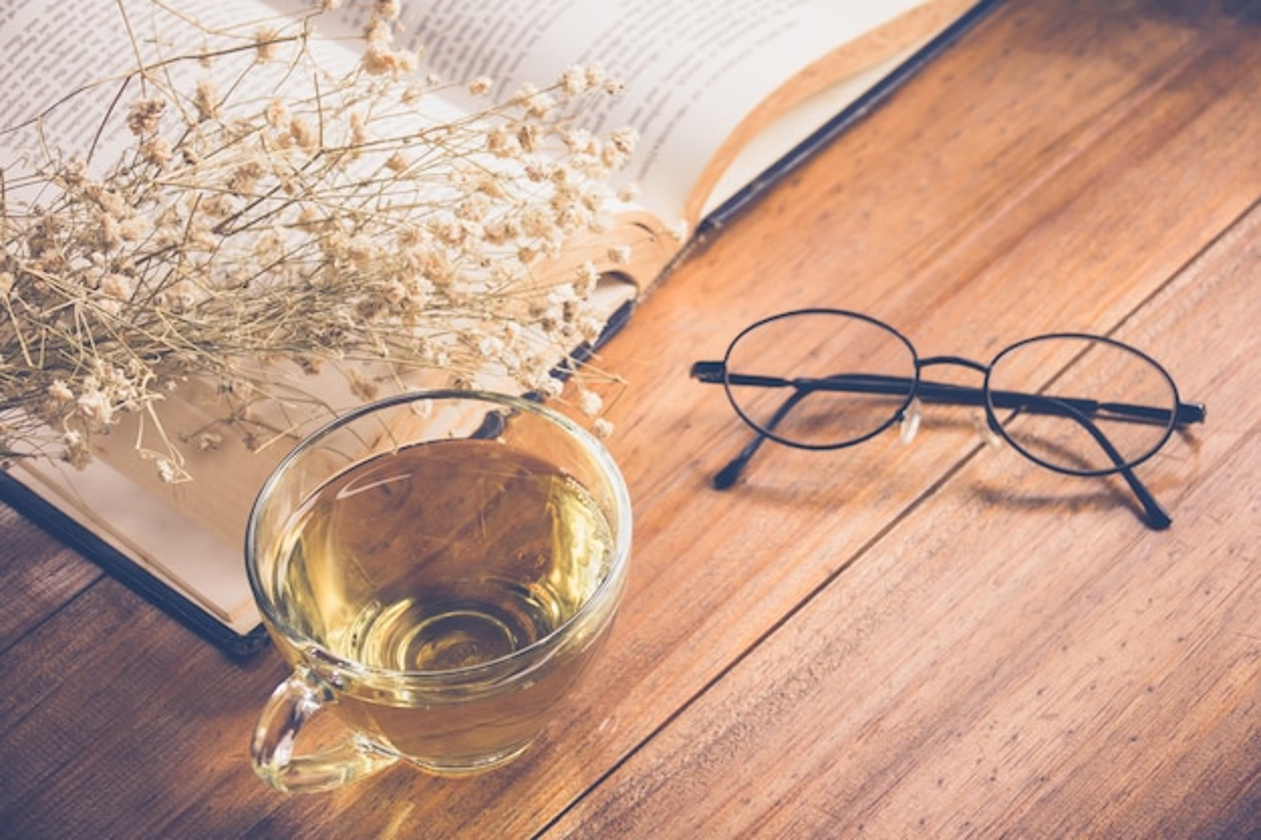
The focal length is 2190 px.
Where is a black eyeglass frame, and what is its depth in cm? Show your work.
Position in the image: (957, 397)
Opposite edges: (691, 373), (1199, 422)
Span in the image = √((1199 − 691)² + (422 − 373)²) = 510 px
Physical span ≈ 13.2 cm
Distance from the camera = focal length × physical span ÷ span in the image = 2190 × 13.2 ÷ 510 = 56.7 cm
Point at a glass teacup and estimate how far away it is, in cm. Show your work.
Position in the image: (432, 581)
Opposite edges: (270, 782), (565, 420)
Span in the image = √((565 − 270)² + (782 − 420)²) = 467 px
Physical span ≈ 10.7 cm
Distance from the camera = focal length × physical span ÷ span in the image = 2190 × 10.7 ÷ 467 = 50.2 cm
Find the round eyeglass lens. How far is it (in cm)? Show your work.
Position in the image: (820, 377)
Opposite edges: (728, 377), (915, 375)
Span in the image = √((915 − 728)² + (377 − 375)²) = 187 px
Physical span ≈ 5.0 cm
Distance from the camera = focal length × physical span ÷ span in the image = 2190 × 5.0 ÷ 187 = 58.6 cm
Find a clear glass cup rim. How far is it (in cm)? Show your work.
Position in the image: (464, 671)
Opposite edges: (254, 595), (629, 498)
Span in the image = √((629 − 254)² + (595 − 498)²) = 387 px
Physical span ≈ 8.2 cm
Distance from the camera = focal length × physical span ÷ span in the image = 2190 × 8.2 ÷ 387 = 46.4 cm
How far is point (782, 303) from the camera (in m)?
0.60
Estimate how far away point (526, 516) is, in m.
0.51
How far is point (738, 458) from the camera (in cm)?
56.3
